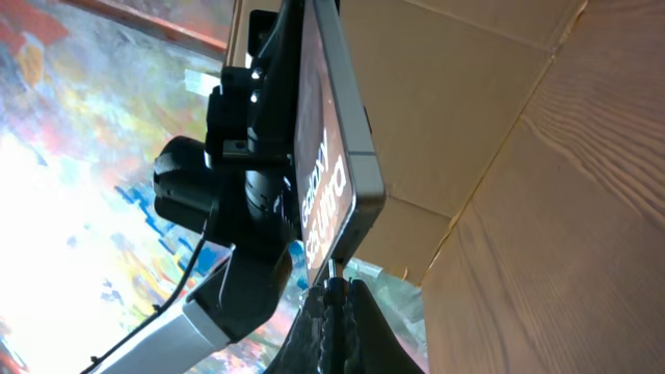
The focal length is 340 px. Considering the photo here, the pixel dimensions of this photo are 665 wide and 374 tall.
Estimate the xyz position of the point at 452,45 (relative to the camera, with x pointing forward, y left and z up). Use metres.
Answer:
(0.639, -0.235, 0.267)

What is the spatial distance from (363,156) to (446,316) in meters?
0.669

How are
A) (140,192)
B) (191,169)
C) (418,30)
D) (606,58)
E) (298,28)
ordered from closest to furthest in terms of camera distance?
(298,28) → (191,169) → (606,58) → (418,30) → (140,192)

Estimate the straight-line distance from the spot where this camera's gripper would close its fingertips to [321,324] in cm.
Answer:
2.3

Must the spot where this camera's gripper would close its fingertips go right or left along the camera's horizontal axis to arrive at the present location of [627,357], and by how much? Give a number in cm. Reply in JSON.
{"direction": "right", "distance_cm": 25.6}

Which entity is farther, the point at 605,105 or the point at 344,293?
the point at 605,105

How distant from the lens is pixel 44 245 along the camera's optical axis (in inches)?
43.93

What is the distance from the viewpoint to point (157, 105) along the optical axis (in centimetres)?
83.9

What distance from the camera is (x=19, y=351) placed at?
141.1cm

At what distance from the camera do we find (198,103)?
32.01 inches

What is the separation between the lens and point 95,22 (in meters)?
0.780

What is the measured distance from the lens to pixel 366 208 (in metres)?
0.080

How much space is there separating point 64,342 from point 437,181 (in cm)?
154.3

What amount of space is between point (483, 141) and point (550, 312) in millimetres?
395

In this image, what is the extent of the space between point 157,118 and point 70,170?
1.183 feet

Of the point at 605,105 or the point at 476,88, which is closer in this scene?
the point at 605,105

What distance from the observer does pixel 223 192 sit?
0.258 metres

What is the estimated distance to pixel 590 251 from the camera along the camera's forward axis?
1.195 feet

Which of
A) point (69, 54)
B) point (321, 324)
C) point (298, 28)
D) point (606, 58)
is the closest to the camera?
point (321, 324)

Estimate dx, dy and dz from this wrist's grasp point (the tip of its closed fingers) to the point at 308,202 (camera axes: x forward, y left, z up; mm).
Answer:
(43, 8, 28)

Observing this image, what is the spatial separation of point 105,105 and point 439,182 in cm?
85.6

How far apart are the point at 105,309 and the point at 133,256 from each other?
306 mm

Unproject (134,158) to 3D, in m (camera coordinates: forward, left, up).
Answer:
(0.914, 0.531, 0.073)

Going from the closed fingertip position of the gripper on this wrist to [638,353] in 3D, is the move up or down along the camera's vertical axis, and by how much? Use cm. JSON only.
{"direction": "down", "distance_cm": 10.6}

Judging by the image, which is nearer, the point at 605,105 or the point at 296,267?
the point at 605,105

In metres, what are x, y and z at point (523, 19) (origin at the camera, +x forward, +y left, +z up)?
(0.597, -0.347, 0.297)

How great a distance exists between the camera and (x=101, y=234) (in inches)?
41.39
